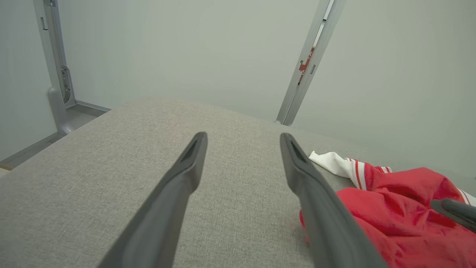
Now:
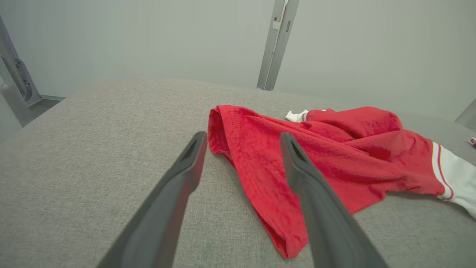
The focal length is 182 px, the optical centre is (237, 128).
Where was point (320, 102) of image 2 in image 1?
[340, 144]
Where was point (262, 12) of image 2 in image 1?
[290, 55]
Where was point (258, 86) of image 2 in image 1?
[277, 119]
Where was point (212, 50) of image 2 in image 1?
[240, 82]
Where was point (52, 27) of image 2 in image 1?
[102, 44]
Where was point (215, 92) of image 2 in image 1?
[242, 123]
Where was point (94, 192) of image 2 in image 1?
[136, 204]
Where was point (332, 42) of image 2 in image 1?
[353, 88]
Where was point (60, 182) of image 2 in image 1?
[106, 190]
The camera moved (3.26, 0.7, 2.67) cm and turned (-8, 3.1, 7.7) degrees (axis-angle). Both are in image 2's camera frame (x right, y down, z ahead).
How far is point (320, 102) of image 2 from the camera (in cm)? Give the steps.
In image 1: (340, 144)
Lens distortion: small
Corrected for the turn = (340, 144) rotated by (8, -3.1, -7.7) degrees = (327, 106)
Shift in x = 327 - 320 = 7 px, too small to triangulate
Estimated depth: about 44.2 cm
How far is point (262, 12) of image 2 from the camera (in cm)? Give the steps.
In image 1: (290, 55)
Lens distortion: small
Corrected for the turn = (290, 55) rotated by (8, -3.1, -7.7) degrees = (270, 18)
Shift in x = 270 - 262 = 8 px, too small to triangulate
Estimated depth: about 60.9 cm
